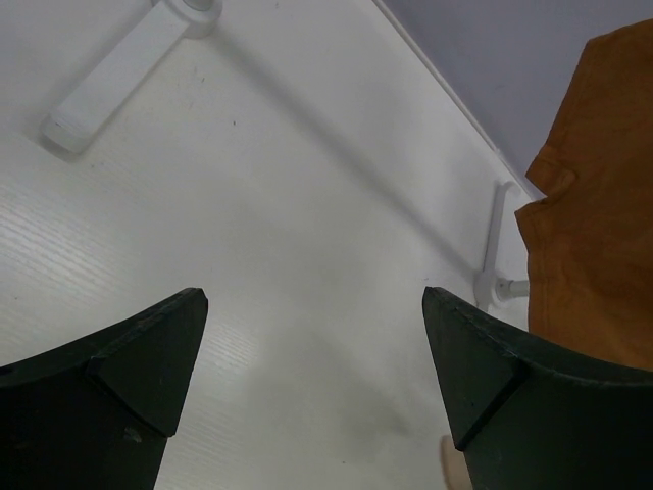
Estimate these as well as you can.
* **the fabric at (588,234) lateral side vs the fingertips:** Right.
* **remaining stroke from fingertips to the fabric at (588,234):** 17.0 centimeters.
